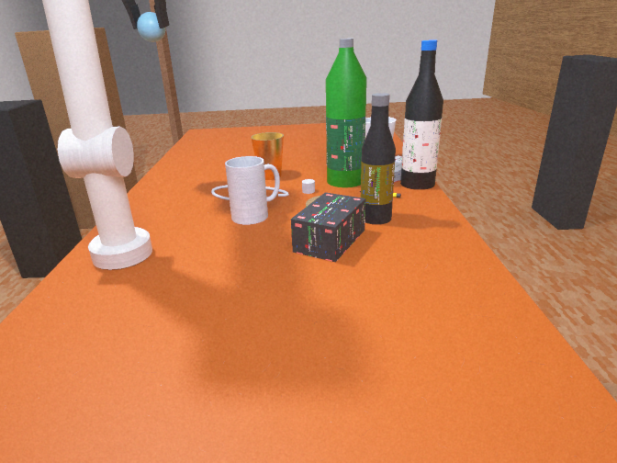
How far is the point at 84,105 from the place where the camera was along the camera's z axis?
1.997 ft

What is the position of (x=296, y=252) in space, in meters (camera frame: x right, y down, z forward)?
(-0.021, 0.035, 0.734)

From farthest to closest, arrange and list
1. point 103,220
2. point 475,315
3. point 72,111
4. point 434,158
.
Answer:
point 434,158, point 103,220, point 72,111, point 475,315

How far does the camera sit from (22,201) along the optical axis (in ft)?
5.654

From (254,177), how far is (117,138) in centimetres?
25.2

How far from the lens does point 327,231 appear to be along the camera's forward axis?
0.687 meters

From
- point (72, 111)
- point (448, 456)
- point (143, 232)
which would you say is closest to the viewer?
point (448, 456)

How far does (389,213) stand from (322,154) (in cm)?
47.6

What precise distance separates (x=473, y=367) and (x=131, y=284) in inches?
19.30

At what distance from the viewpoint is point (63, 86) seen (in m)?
0.604

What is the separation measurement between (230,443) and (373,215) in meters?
0.508

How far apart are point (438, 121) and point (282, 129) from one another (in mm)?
747

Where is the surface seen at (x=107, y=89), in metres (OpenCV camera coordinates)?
(-1.100, -0.779, 2.348)

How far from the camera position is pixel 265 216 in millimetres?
861

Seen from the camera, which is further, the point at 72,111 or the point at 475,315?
the point at 72,111

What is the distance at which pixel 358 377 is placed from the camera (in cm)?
48.1

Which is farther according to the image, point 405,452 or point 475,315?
point 475,315

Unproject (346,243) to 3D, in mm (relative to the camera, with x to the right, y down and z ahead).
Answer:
(63, 21, 732)

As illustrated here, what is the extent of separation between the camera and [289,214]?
2.889ft

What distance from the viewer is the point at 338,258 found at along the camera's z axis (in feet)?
2.332

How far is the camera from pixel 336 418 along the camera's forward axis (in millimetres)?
432

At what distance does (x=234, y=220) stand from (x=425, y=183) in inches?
16.84

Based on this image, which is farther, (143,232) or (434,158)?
(434,158)
